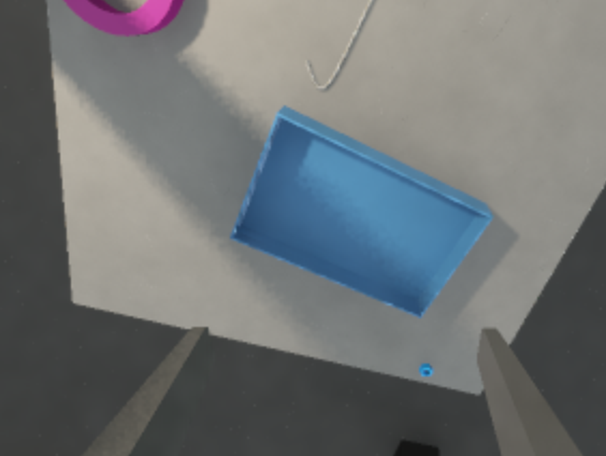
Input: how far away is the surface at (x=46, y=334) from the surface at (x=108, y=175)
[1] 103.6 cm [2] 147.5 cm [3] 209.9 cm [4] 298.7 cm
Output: [2] 147.5 cm
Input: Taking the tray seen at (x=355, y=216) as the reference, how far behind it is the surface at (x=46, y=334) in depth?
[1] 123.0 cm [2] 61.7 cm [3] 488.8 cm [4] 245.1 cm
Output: [1] 123.0 cm
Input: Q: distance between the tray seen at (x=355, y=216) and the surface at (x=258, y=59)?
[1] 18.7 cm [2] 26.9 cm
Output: [1] 18.7 cm
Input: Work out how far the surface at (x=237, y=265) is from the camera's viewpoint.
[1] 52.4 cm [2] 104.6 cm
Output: [1] 52.4 cm
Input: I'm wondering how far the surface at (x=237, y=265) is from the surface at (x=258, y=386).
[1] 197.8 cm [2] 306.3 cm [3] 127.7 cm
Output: [3] 127.7 cm
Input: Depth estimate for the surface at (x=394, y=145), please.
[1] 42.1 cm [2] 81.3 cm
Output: [1] 42.1 cm
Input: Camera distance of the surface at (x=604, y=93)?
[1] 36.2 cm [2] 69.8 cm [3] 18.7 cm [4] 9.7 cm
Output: [1] 36.2 cm
